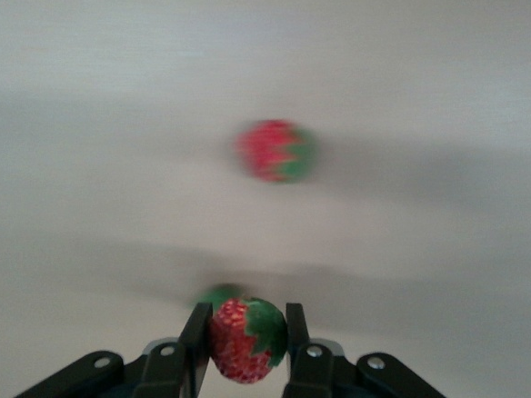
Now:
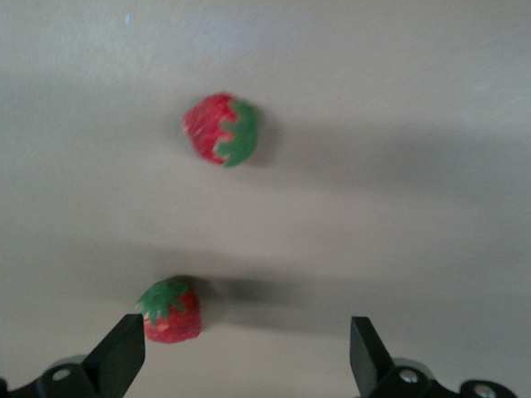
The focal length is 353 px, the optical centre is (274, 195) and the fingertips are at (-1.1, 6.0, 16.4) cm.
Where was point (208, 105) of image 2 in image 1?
[266, 131]
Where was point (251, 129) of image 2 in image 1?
[307, 152]
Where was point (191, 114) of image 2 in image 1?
[249, 137]
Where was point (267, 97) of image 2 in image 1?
[315, 121]
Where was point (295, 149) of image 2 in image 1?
[340, 167]
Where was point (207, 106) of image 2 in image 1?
[265, 131]
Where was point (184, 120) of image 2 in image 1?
[241, 142]
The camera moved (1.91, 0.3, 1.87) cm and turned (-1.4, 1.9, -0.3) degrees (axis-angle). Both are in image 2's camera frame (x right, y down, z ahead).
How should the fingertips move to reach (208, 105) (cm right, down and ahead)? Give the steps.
In image 1: (266, 131)
Lens distortion: small
Without the rotation = (266, 131) rotated by (1.4, -1.9, 0.3) degrees = (255, 122)
Parallax in x = 255 - 208 = 47 px
Pixels from centre = 255 - 274 = -19 px
Depth = (focal length · move right - pixels from centre · move ahead) / parallax = (353 · 1.91 - (-19) · 1.87) / 47 = (674.23 - (-35.53)) / 47 = 709.76 / 47 = 15.1 cm
Right of the camera = (x - centre x) · depth / focal length = (208 - 274) · 15.1 / 353 = -2.8 cm
Down from the camera = (y - centre y) · depth / focal length = (105 - 195) · 15.1 / 353 = -3.8 cm
From the fingertips = (right, down, depth) - fingertips = (-2.8, -3.8, 15.1) - (-1.1, 6.0, 16.4) = (-1.7, -9.8, -1.3) cm
If I closed now, would that point be between the fingertips? no
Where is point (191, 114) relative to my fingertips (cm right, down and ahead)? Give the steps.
In image 1: (249, 137)
Lens distortion: small
Without the rotation = (249, 137) rotated by (1.4, -1.9, 0.3) degrees = (237, 128)
Parallax in x = 237 - 191 = 46 px
Pixels from centre = 237 - 274 = -37 px
Depth = (focal length · move right - pixels from centre · move ahead) / parallax = (353 · 1.91 - (-37) · 1.87) / 46 = (674.23 - (-69.19)) / 46 = 743.42 / 46 = 16.2 cm
Right of the camera = (x - centre x) · depth / focal length = (191 - 274) · 16.2 / 353 = -3.8 cm
Down from the camera = (y - centre y) · depth / focal length = (114 - 195) · 16.2 / 353 = -3.7 cm
From the fingertips = (right, down, depth) - fingertips = (-3.8, -3.7, 16.2) - (-1.1, 6.0, 16.4) = (-2.7, -9.7, -0.2) cm
If I closed now, would that point be between the fingertips? no
